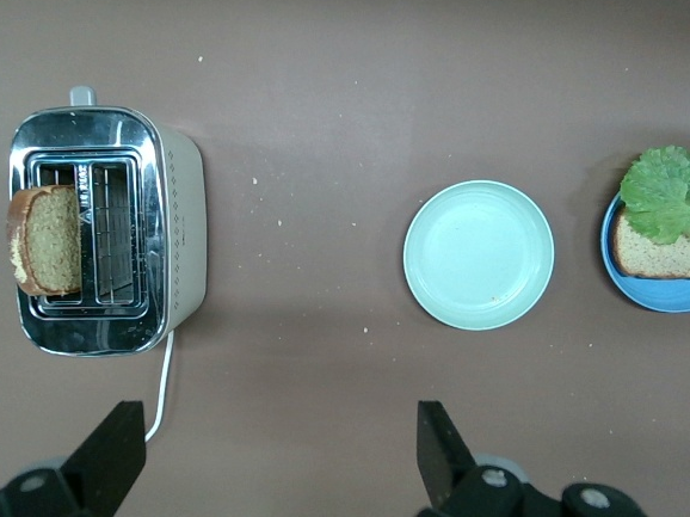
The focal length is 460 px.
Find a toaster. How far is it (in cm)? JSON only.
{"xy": [134, 171], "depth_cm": 44.4}
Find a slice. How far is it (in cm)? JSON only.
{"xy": [43, 223], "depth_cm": 42.5}
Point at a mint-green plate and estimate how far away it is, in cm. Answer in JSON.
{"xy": [479, 247], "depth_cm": 62.2}
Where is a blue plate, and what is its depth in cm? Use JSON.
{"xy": [657, 295], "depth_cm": 61.7}
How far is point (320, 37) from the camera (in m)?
0.612
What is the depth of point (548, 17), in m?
0.606
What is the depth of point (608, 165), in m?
0.619
